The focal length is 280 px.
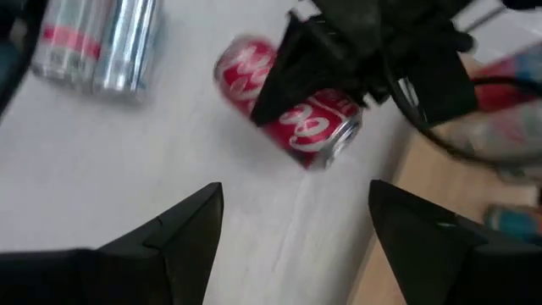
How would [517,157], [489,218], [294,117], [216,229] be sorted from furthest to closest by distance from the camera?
[489,218] → [517,157] → [294,117] → [216,229]

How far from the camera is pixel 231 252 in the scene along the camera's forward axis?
329mm

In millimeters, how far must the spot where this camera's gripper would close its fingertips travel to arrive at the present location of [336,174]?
273

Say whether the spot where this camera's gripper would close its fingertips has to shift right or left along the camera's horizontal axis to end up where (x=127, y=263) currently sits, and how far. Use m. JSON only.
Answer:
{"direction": "left", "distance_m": 0.037}

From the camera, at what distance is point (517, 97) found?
32.1 centimetres

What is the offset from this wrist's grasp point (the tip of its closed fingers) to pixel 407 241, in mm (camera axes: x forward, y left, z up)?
(-30, -29, -7)

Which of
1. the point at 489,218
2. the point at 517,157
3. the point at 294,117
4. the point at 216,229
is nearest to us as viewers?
the point at 216,229

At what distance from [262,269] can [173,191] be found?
0.470ft

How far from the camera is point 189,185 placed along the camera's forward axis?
13.02 inches

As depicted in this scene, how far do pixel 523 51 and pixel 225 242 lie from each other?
0.414m

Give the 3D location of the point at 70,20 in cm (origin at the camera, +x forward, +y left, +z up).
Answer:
(27.1, 19.8, 13.2)

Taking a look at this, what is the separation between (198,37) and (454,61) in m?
0.297

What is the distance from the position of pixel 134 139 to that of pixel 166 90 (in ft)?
0.235

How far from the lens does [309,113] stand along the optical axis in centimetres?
20.5

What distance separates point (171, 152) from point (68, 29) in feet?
0.522

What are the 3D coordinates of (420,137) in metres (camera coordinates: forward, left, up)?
(0.347, -0.191, 0.020)

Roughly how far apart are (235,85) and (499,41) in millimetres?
499

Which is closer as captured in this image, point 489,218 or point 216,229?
point 216,229

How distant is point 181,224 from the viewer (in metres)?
0.072

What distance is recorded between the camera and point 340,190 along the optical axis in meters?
0.368

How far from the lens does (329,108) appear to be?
0.205 m

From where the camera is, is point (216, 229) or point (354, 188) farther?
point (354, 188)

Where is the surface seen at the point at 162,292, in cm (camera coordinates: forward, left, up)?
(6.3, 2.5, -3.2)

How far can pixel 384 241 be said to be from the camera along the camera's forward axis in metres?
0.092

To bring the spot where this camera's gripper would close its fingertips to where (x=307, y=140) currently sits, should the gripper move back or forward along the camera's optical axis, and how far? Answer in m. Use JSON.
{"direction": "forward", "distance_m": 0.100}

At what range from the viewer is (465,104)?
0.166 metres

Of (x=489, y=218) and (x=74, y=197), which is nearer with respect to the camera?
(x=74, y=197)
